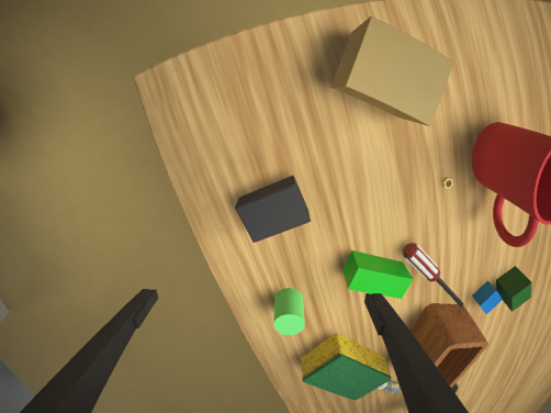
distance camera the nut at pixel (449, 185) roughly 22.8 centimeters
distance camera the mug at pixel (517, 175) roughly 15.9 centimeters
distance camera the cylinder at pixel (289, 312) roughly 24.6 centimeters
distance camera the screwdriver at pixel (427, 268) roughly 24.7 centimeters
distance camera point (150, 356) roughly 164.2 centimeters
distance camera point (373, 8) roughly 17.7 centimeters
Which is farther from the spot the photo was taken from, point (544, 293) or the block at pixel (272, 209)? point (544, 293)
